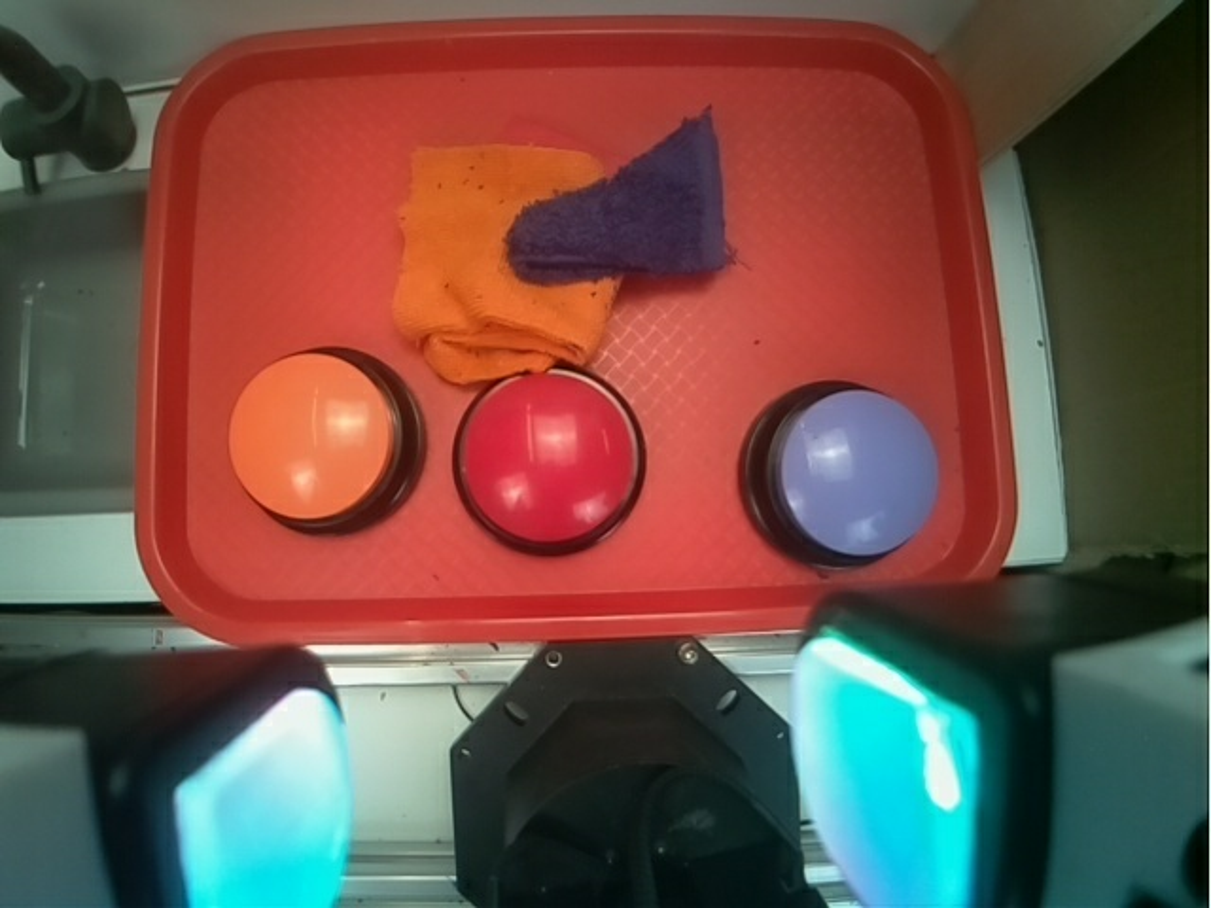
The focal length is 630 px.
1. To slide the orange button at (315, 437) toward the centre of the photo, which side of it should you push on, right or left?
left
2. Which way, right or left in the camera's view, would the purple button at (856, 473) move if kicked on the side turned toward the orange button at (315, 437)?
right
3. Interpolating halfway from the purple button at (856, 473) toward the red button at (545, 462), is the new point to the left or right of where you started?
left
